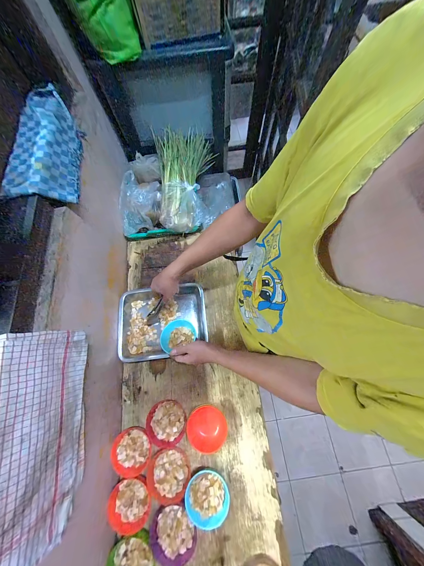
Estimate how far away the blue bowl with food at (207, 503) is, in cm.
51.8
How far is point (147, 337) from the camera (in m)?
0.666
